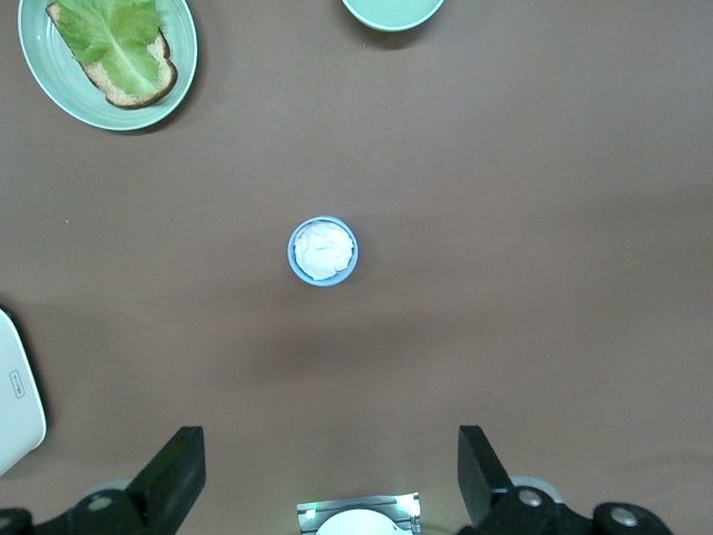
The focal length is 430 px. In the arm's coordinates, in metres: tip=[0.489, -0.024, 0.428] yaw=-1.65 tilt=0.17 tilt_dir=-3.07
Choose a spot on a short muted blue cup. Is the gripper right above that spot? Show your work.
Short muted blue cup: at (348, 270)
Where the gripper would land: (342, 246)
Offset right in the picture ≈ 0.005 m
Offset up in the picture ≈ -0.025 m
Picture right, in the arm's axes = (cos(yaw), sin(yaw)) = (cos(-1.65), sin(-1.65)) = (-0.079, -0.997)
Picture up, in the arm's axes = (-sin(yaw), cos(yaw)) = (0.997, -0.079)
Move = offset right × picture right + offset up × picture up = 0.005 × (-0.079, -0.997) + (-0.025) × (0.997, -0.079) = (-0.025, -0.003) m
Goal = tip + move = (0.489, -0.024) + (-0.025, -0.003) = (0.464, -0.027) m
Length of the move = √((-0.025)² + (-0.003)²) = 0.025 m
Lined up (within 0.02 m)? 0.025 ≥ 0.02, so no
